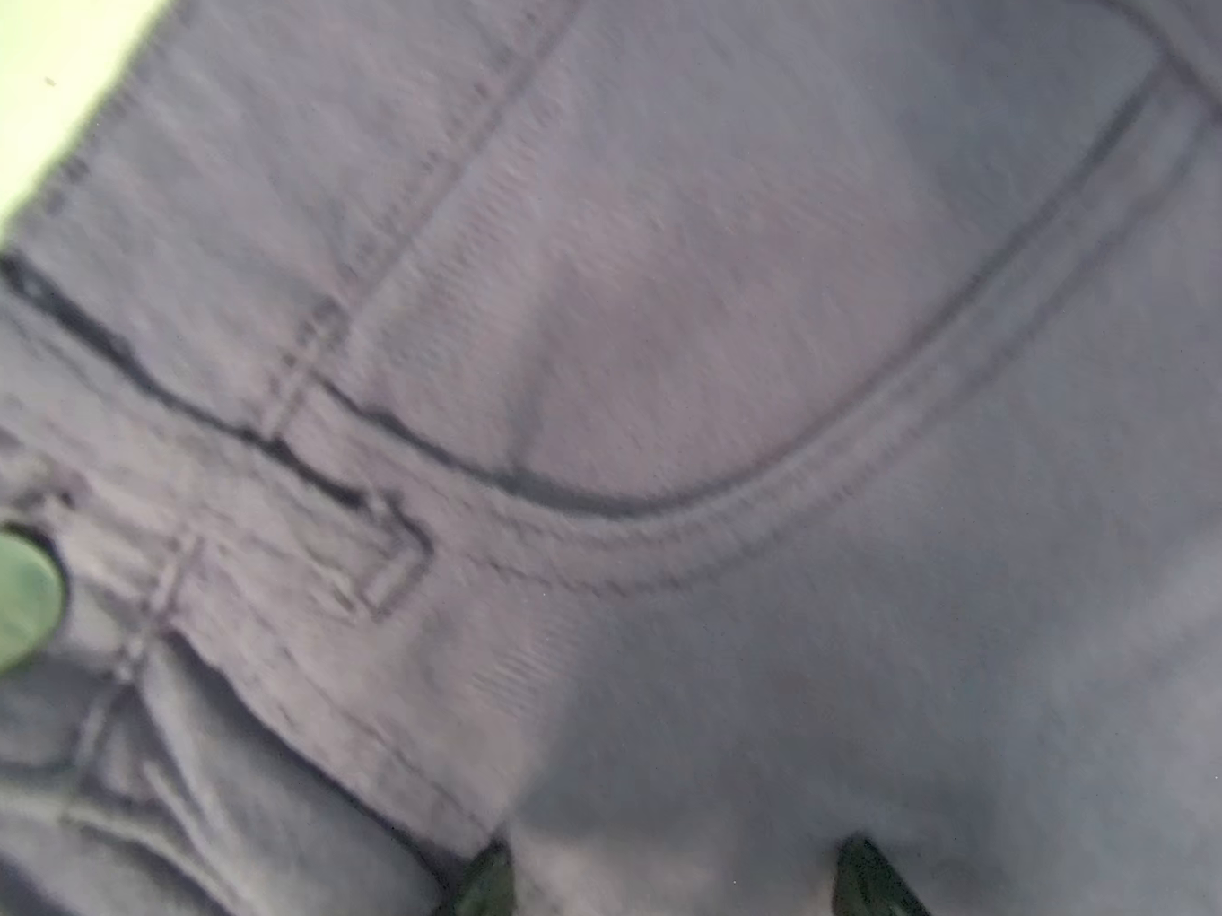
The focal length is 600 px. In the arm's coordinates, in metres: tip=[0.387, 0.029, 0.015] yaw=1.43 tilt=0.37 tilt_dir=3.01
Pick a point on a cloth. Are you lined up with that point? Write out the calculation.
Cloth: pixel (720, 401)
Where the gripper would land: (678, 828)
Gap right in the picture ≈ 0.006 m
Gap up in the picture ≈ 0.064 m
Picture right, in the arm's axes = (cos(yaw), sin(yaw)) = (cos(1.43), sin(1.43)) = (0.140, 0.990)
Picture up, in the arm's axes = (-sin(yaw), cos(yaw)) = (-0.990, 0.140)
Move = gap right · picture right + gap up · picture up = 0.006 · (0.140, 0.990) + 0.064 · (-0.990, 0.140) = (-0.063, 0.015) m
Target = tip + move = (0.387, 0.029) + (-0.063, 0.015) = (0.324, 0.044) m
Distance to move = √((-0.063)² + 0.015²) = 0.065 m
Lined up (within 0.02 m)? 0.065 ≥ 0.02, so no
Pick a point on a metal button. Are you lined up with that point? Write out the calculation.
Metal button: pixel (2, 596)
Where the gripper would land: (678, 828)
Gap right in the picture ≈ -0.100 m
Gap up in the picture ≈ 0.038 m
Picture right, in the arm's axes = (cos(yaw), sin(yaw)) = (cos(1.43), sin(1.43)) = (0.140, 0.990)
Picture up, in the arm's axes = (-sin(yaw), cos(yaw)) = (-0.990, 0.140)
Move = gap right · picture right + gap up · picture up = -0.100 · (0.140, 0.990) + 0.038 · (-0.990, 0.140) = (-0.052, -0.094) m
Target = tip + move = (0.387, 0.029) + (-0.052, -0.094) = (0.335, -0.065) m
Distance to move = √((-0.052)² + (-0.094)²) = 0.107 m
Lined up (within 0.02 m)? 0.107 ≥ 0.02, so no
